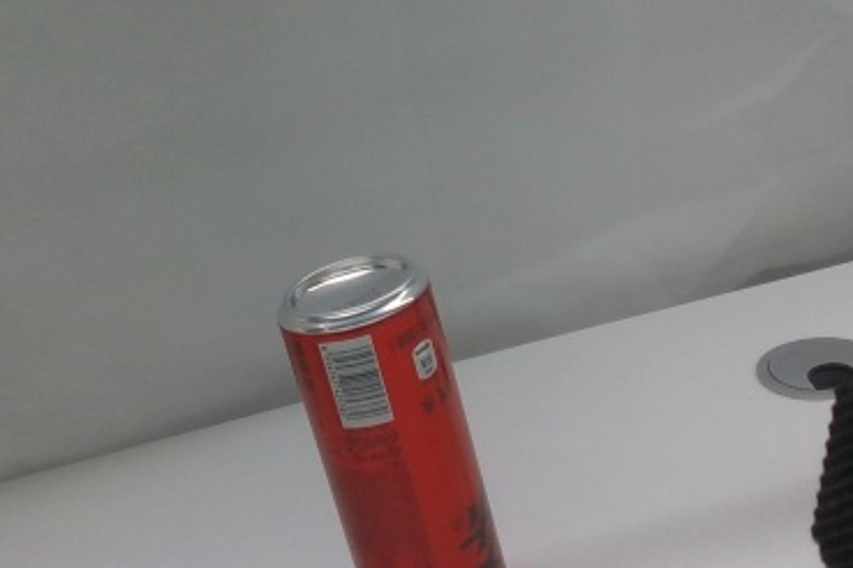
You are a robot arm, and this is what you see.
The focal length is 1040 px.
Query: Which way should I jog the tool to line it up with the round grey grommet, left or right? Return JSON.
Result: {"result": "right"}
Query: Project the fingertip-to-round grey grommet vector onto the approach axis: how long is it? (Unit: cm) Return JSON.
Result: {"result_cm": 34.6}
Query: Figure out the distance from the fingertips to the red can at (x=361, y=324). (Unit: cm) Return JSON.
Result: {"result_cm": 21.7}
